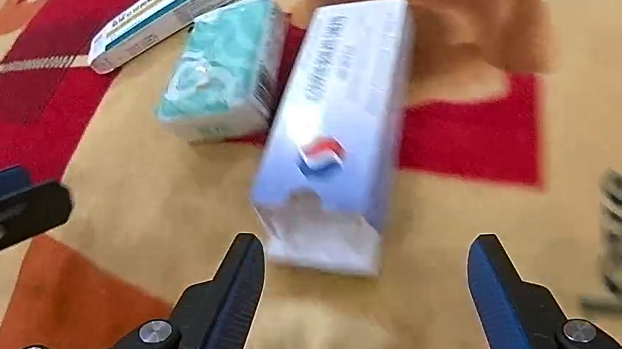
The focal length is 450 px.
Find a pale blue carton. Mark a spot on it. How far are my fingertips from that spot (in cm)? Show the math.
Where the fingertips would meet: at (362, 255), depth ≈ 12.9 cm
Pale blue carton: at (337, 125), depth ≈ 17.3 cm
Ahead = object depth - fingertip depth = 17.3 - 12.9 = 4.4 cm
Right of the fingertips ≈ -0.9 cm
Down from the fingertips ≈ -3.9 cm
Distance = √(ahead² + right² + down²) = √(4.4² + (-0.9)² + (-3.9)²) = 5.9 cm
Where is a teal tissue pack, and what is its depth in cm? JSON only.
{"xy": [226, 70], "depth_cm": 19.5}
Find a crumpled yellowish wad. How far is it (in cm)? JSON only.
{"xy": [326, 341], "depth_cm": 13.1}
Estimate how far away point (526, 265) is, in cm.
14.2
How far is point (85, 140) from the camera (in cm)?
24.4
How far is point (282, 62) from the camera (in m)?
0.228
